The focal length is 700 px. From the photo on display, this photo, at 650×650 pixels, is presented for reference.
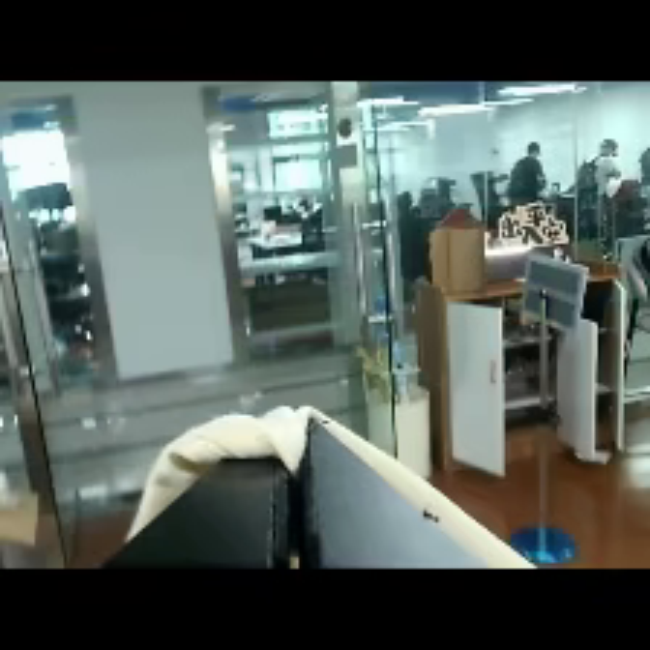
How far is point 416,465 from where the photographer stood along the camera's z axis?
8.246 feet
